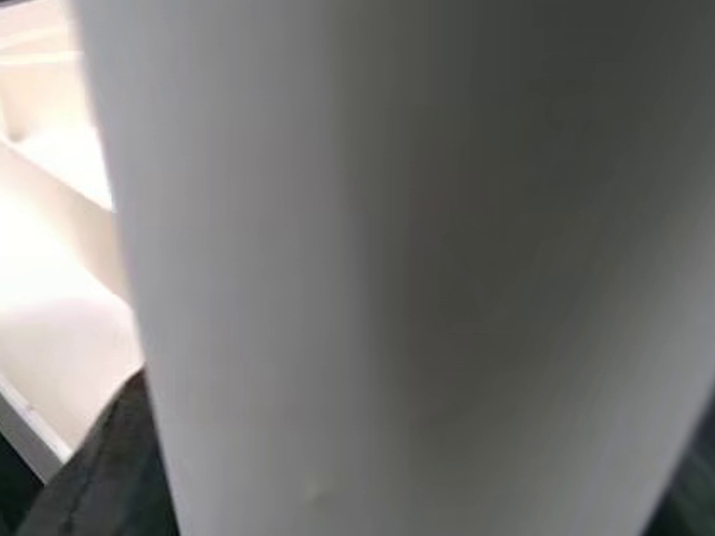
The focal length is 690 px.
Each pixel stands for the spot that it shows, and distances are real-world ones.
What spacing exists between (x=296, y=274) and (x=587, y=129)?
2.2 cm

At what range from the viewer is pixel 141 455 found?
61mm

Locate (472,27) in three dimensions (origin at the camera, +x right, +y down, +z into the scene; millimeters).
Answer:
(7, -15, 43)

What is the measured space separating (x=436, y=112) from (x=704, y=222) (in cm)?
2.2

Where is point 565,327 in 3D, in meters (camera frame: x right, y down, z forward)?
(0.016, 0.005, 0.053)

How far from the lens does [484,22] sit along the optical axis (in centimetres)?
4.2

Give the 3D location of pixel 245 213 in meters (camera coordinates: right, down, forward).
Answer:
(-0.008, -0.004, 0.051)

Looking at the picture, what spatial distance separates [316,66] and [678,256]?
0.030 m

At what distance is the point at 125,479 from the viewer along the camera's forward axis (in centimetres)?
5.9

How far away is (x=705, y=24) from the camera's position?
0.043 meters

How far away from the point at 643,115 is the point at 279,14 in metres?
0.024

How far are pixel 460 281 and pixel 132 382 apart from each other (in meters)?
0.039

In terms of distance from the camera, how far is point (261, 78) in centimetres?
4.6

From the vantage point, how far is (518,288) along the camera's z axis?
51mm

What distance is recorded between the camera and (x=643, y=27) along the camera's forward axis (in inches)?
1.69

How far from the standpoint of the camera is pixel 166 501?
0.189 feet

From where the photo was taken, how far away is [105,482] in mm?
59
